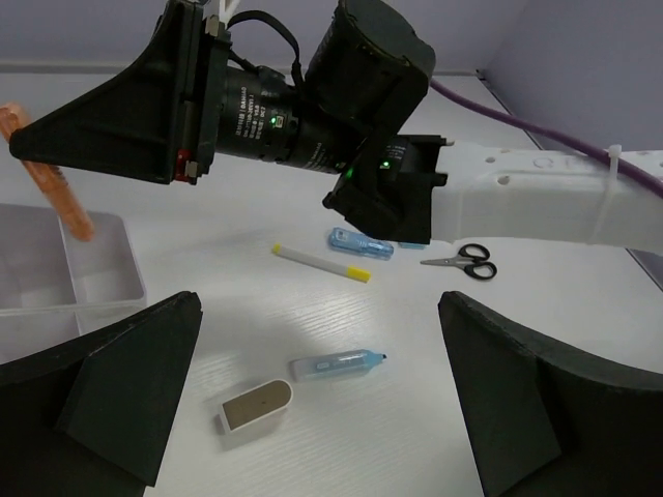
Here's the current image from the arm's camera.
**Question:** Sweeping your gaze down the frame from its upper edge, which would you notice first, the white arm segment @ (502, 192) or the yellow cap @ (355, 273)?
[a] the white arm segment
[b] the yellow cap
**Answer:** [a] the white arm segment

**Question:** If you stood facing the lens, would the white arm segment be on your right compared to the yellow cap @ (355, 273)?
[a] yes
[b] no
**Answer:** [b] no

**Question:** If you were moving the white arm segment instead, would you move it left or right, as the camera sees it, to put it dead centre?
[a] right
[b] left
**Answer:** [b] left

**Question:** Would the white arm segment have a smaller row number than the yellow cap @ (355, 273) in an image array where row 0 is the top?
[a] no
[b] yes
**Answer:** [b] yes

**Question:** Stretching a string straight from the camera to each, which of the white arm segment or the yellow cap @ (355, 273) needs less string?
[a] the yellow cap
[b] the white arm segment
**Answer:** [b] the white arm segment

